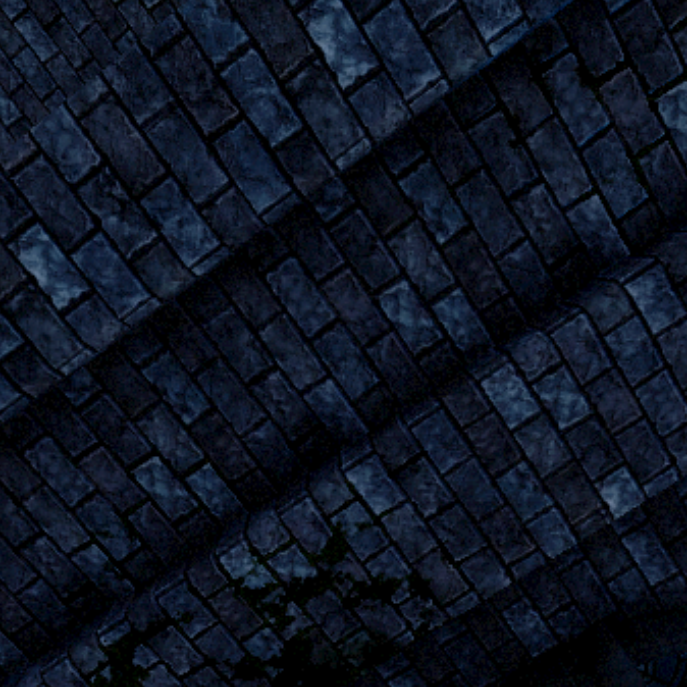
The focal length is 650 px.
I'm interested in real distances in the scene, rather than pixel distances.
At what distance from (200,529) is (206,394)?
721mm

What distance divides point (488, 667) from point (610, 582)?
0.83 meters

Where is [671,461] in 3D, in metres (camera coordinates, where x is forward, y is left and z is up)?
(3.03, -1.54, -0.57)

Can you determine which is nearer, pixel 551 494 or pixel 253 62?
pixel 253 62

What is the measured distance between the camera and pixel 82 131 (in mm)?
2740

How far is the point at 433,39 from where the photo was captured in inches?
108

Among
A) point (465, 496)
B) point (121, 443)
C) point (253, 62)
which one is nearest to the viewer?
point (253, 62)

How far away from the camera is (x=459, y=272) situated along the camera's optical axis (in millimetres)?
3163

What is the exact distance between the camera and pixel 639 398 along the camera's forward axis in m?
2.98

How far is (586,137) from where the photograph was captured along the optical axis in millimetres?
3101

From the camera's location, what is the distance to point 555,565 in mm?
3392

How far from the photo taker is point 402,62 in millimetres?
2752

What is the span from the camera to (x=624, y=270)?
9.90 feet

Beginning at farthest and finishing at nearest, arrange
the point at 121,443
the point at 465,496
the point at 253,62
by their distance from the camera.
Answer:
the point at 121,443 > the point at 465,496 > the point at 253,62

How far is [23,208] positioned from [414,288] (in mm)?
1722

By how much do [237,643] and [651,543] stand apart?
7.37 ft

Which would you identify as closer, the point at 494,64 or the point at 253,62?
the point at 253,62

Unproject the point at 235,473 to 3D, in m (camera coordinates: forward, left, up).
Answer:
(3.26, 0.55, -0.68)

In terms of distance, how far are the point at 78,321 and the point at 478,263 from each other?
182 centimetres

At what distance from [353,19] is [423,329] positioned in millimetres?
1313

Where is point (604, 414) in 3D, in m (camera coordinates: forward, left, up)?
(2.98, -1.20, -0.35)

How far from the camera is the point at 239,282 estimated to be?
10.3 feet

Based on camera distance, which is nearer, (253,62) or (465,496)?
(253,62)
